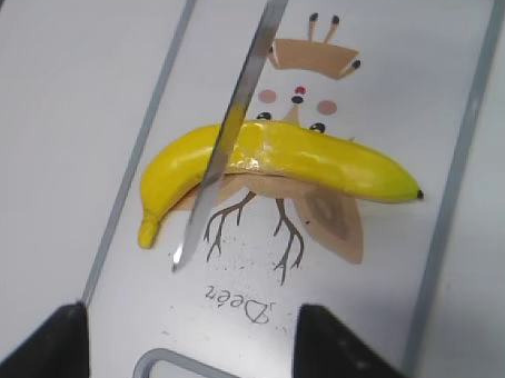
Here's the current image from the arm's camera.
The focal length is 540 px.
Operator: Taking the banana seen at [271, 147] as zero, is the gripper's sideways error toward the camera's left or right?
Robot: left
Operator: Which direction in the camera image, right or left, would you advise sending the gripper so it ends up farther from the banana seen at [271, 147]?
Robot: left
